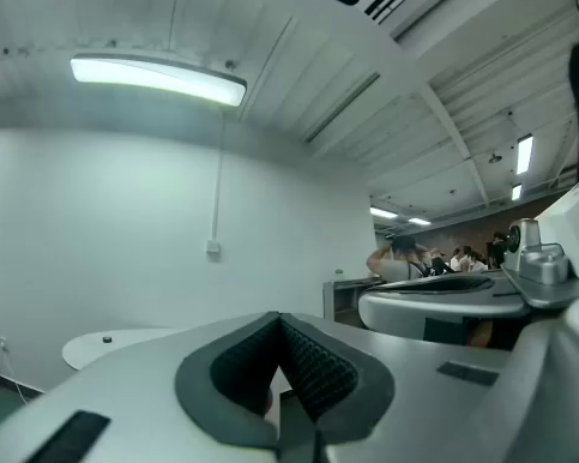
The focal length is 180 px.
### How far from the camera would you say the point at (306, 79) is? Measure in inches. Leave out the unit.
49.3

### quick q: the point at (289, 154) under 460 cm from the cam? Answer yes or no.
yes

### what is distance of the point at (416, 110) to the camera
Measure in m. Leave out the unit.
1.543

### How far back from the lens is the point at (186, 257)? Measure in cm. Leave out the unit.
116.2

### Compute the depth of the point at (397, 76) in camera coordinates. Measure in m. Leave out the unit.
1.143

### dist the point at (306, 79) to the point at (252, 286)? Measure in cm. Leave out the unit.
178.1

